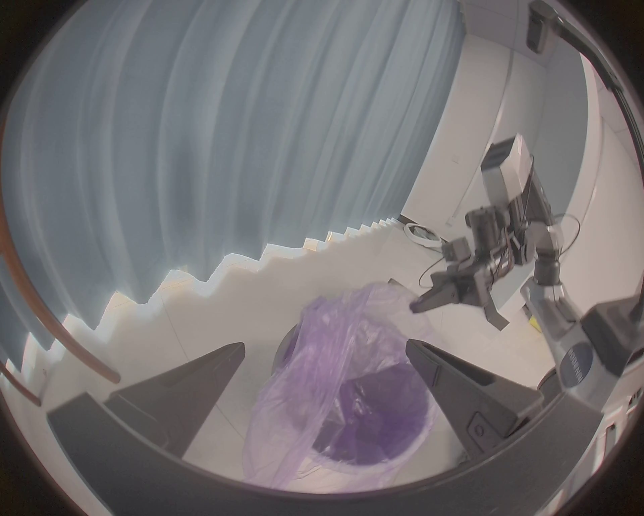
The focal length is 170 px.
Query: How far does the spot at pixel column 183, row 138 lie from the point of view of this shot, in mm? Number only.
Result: 239
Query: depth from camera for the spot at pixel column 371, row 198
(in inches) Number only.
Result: 43.3
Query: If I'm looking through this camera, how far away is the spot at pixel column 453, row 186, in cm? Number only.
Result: 150.9
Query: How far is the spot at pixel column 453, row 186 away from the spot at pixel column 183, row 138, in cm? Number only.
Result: 217.2
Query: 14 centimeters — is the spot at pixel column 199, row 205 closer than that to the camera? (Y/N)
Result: N
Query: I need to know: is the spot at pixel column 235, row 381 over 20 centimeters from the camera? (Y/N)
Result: Y
